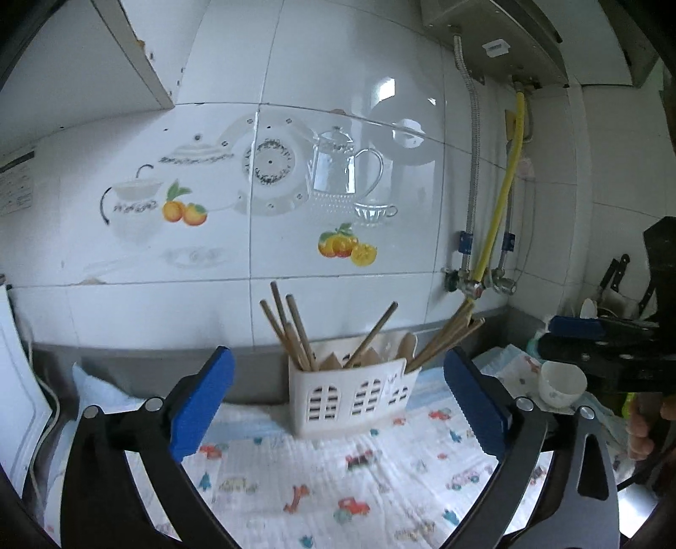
In the real scene, the surface at [462, 69] and the surface at [269, 226] are separated by 427 millimetres, point to point.
The distance from the surface at [223, 124] to the surface at [272, 487] is 476 millimetres.
The surface at [223, 124] sits 283 millimetres from the camera.
In this image, the depth of the surface at [269, 226] is roughly 347 millimetres.
The distance between the lens and the surface at [345, 120] is 345 millimetres.
